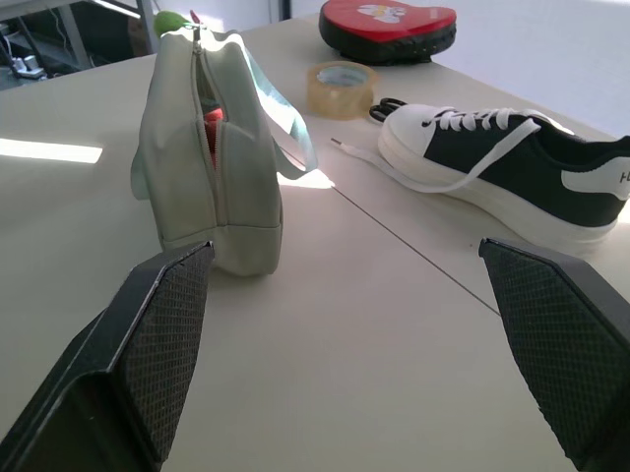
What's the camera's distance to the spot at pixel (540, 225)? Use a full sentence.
The range from the camera to the spot at pixel (540, 225) is 0.368 m.
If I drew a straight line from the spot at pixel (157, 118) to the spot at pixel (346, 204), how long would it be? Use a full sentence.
The distance separating the spot at pixel (157, 118) and the spot at pixel (346, 204) is roughly 0.210 m.
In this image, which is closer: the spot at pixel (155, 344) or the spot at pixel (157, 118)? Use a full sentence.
Between the spot at pixel (155, 344) and the spot at pixel (157, 118), the one that comes first in depth is the spot at pixel (155, 344).
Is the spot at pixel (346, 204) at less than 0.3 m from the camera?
No
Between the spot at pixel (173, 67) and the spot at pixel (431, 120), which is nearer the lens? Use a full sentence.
Of the spot at pixel (431, 120) and the spot at pixel (173, 67), the shallower in depth is the spot at pixel (173, 67).
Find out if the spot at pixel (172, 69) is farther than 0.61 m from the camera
No
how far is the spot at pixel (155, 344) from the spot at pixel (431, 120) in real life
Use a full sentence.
Taking depth into account, the spot at pixel (431, 120) and the spot at pixel (155, 344) are 0.415 m apart.
